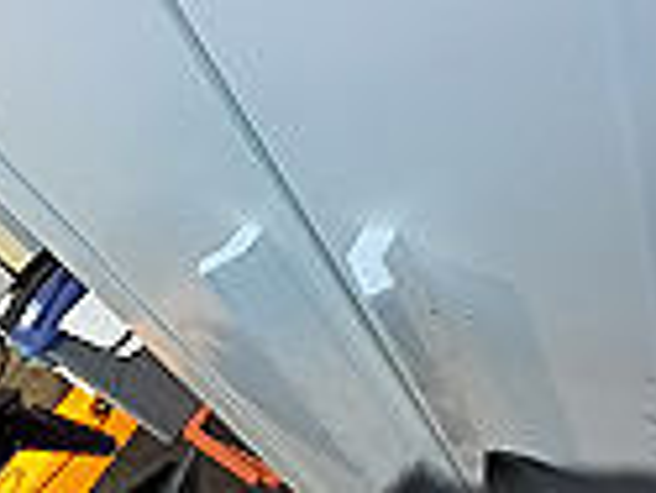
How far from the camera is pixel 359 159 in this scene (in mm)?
150

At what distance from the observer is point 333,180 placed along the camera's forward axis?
6.43 inches

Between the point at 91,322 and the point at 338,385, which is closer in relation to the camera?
the point at 338,385

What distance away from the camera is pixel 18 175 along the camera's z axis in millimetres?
341

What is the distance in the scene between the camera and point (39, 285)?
1444 mm

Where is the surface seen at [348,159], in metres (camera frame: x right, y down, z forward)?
(0.006, -0.028, 0.152)

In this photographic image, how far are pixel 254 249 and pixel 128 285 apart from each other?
0.259 meters

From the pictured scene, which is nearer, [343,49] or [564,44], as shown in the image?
[564,44]

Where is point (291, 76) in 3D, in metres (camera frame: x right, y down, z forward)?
(-0.012, -0.052, 0.141)

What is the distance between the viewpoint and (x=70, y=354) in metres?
1.283

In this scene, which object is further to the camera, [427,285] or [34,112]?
[34,112]

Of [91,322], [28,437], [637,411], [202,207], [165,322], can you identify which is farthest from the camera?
[91,322]

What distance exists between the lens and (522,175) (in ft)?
0.416

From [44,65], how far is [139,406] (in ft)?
4.883

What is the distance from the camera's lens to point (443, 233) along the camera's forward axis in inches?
6.12

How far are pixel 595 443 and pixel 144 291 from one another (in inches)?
13.37

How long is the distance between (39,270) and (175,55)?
1.723 meters

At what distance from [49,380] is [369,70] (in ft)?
8.766

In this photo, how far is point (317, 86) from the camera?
0.454ft

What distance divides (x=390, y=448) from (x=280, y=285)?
0.137 m

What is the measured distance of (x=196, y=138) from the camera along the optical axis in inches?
7.43

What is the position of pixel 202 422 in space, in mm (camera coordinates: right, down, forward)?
(-450, 628, 1583)

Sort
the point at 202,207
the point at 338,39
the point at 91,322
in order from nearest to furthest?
the point at 338,39 → the point at 202,207 → the point at 91,322
